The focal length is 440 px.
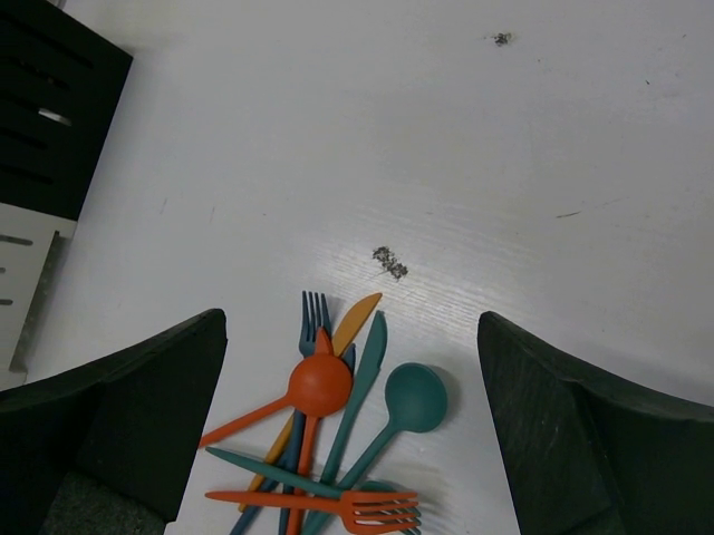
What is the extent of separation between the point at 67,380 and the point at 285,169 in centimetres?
28.5

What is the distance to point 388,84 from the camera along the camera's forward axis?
0.324 metres

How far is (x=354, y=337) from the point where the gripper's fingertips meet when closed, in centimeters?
15.6

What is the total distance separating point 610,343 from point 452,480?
12.1 centimetres

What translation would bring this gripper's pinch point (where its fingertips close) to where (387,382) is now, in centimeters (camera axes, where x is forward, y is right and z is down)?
(12.8, 1.9, 5.6)

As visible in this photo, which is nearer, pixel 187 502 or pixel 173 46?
pixel 187 502

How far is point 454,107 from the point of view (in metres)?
0.298

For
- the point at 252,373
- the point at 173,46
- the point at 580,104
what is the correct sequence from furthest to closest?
1. the point at 173,46
2. the point at 252,373
3. the point at 580,104

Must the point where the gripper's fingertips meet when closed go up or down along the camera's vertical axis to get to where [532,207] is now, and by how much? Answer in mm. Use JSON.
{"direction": "up", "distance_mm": 53}

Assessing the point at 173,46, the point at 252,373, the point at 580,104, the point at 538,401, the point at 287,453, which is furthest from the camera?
the point at 173,46

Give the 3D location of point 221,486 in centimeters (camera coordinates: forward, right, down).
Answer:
(32.8, -11.0, 16.8)

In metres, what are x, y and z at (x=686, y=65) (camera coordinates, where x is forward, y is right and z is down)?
(0.242, 0.179, -0.111)

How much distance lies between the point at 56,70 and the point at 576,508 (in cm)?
52.1

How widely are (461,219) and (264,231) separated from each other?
158 millimetres

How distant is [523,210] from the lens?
26.7cm

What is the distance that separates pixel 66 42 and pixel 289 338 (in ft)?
1.185

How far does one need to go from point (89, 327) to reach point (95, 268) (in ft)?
0.194

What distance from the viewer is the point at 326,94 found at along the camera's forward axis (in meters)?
0.348

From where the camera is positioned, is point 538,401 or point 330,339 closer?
point 538,401

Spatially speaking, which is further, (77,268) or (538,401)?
(77,268)

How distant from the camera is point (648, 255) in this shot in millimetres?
235

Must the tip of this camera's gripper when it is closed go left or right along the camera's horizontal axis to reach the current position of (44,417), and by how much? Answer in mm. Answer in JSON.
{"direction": "left", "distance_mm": 44}

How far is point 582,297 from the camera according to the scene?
9.66 inches

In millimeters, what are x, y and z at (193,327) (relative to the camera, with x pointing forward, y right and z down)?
(124, -49, 18)

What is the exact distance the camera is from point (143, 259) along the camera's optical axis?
408mm

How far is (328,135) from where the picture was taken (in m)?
0.340

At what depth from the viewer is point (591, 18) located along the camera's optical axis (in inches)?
10.57
